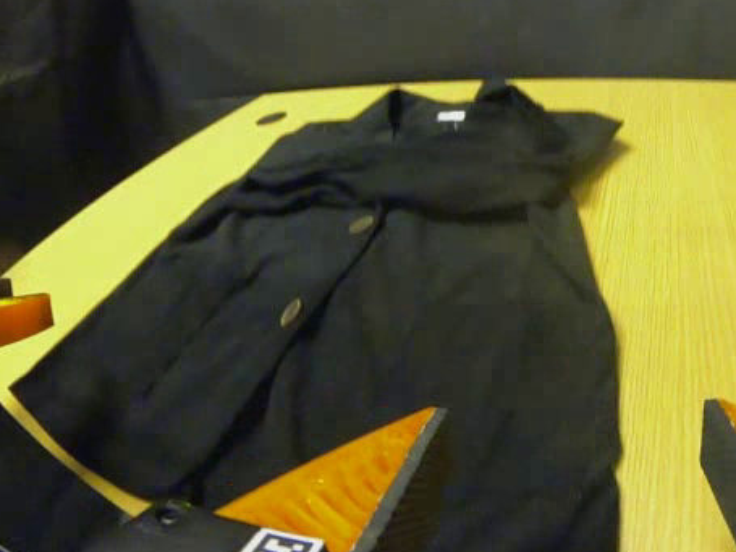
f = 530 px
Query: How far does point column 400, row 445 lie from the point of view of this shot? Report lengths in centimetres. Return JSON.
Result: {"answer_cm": 13.5}
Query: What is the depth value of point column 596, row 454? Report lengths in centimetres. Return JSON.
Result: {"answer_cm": 23.1}
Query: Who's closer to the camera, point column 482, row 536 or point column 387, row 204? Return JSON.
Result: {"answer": "point column 482, row 536"}
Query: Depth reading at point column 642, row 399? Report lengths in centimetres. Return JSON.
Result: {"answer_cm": 24.8}
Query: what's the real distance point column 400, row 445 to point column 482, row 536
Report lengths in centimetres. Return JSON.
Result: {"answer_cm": 12.3}
